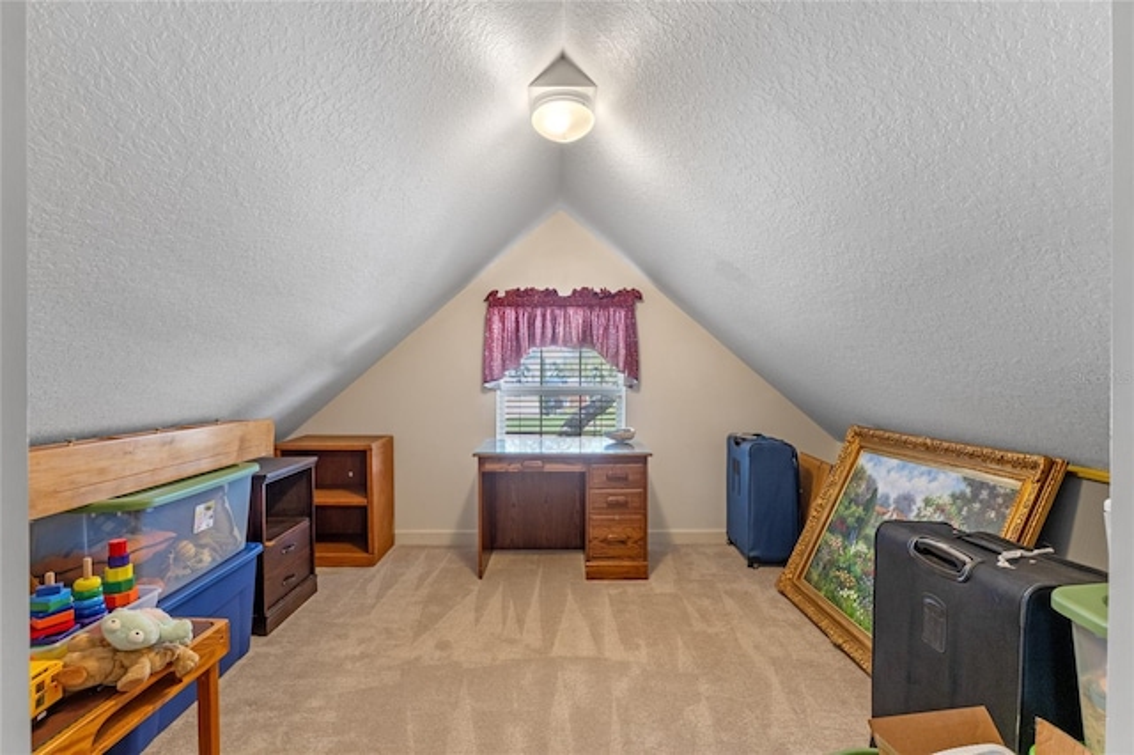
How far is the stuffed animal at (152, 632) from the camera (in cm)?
134.7
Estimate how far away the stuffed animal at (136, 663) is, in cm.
130.3
